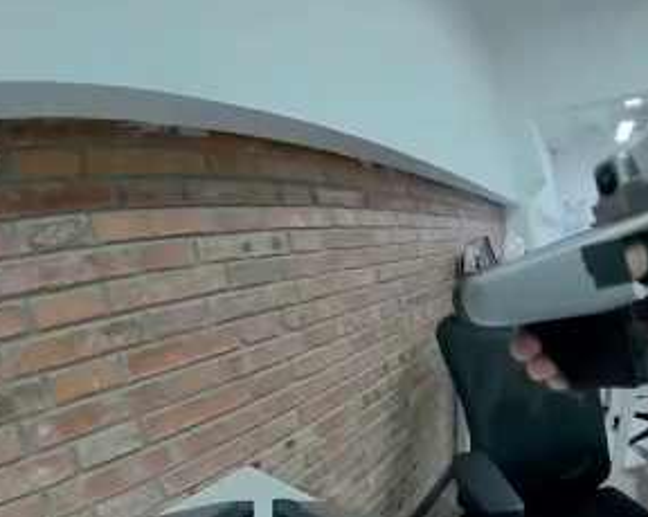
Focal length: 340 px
### At what distance from the camera does point x=302, y=165 appear?
857 mm.

### Please tell me the depth of point x=345, y=151 as seen from the camera.
908 mm.

### Depth reading at point x=370, y=194?
1088 mm.

### Please verify whether the lens is less than 200 mm from point x=91, y=345.
No.

